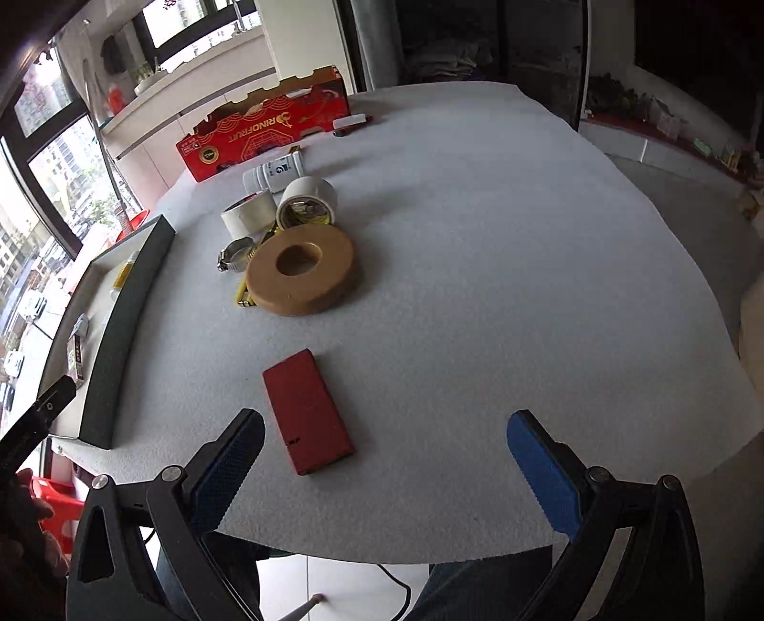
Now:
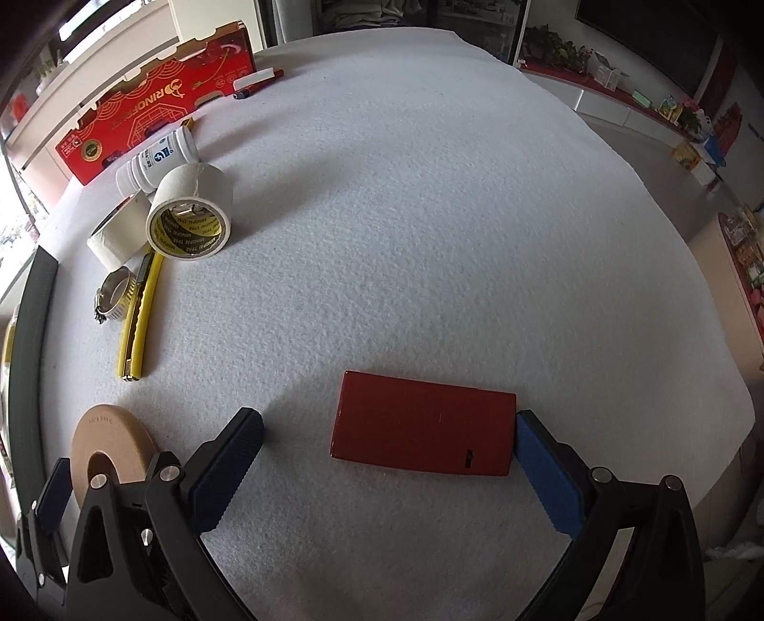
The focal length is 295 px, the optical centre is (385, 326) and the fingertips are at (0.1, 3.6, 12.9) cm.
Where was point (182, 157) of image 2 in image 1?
[297, 174]
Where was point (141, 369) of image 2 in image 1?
[254, 307]
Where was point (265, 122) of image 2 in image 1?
[358, 156]
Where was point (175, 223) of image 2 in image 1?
[293, 215]
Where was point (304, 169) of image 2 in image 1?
[388, 195]
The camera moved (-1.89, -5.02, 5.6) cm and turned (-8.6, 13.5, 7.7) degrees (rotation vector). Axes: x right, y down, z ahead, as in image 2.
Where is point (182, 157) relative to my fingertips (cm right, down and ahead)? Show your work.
Same point in image 1: (297, 174)
Lens distortion: too large to triangulate
Estimated depth ~ 15.6 cm
Right of the camera ~ -15.4 cm
Down from the camera ~ -12.8 cm
From the fingertips = (right, down, depth) - fingertips = (-15.4, -12.8, 15.6) - (0.1, 3.6, 12.9) = (-15.5, -16.4, 2.7) cm
Between the fingers? no
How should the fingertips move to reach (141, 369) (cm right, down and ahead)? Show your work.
Same point in image 1: (254, 307)
Lens distortion: too large to triangulate
Estimated depth ~ 11.5 cm
Right of the camera ~ -12.9 cm
Down from the camera ~ 2.3 cm
From the fingertips = (right, down, depth) - fingertips = (-12.9, 2.3, 11.5) - (0.1, 3.6, 12.9) = (-13.0, -1.3, -1.4) cm
Between the fingers? no
